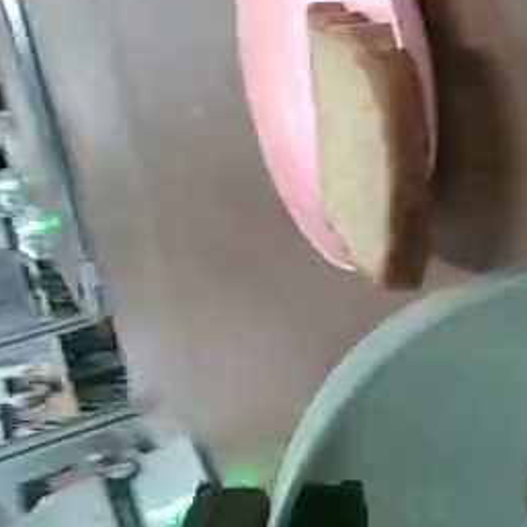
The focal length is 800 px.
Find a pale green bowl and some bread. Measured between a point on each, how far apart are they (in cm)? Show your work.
Pale green bowl: pixel (491, 380), depth: about 17.4 cm
Bread: pixel (372, 134), depth: about 30.8 cm
Difference in the image plane: about 8.0 cm
Depth difference = 30.8 - 17.4 = 13.4 cm
Total distance = sqrt(difference in the image plane^2 + depth difference^2) = sqrt(8.0^2 + 13.4^2) = 15.6 cm
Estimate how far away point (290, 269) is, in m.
0.605
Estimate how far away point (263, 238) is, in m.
0.642
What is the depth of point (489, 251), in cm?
35.2
